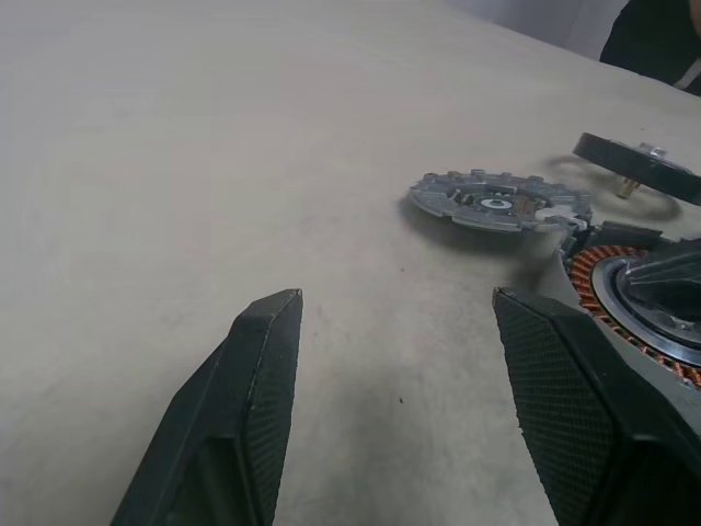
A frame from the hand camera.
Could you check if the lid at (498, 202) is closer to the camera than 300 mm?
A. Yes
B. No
A.
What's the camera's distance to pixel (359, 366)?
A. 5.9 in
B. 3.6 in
A.
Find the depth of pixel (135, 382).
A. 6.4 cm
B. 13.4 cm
B.
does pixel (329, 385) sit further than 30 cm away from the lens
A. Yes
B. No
B.
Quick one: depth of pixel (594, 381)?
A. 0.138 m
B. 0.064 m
B.
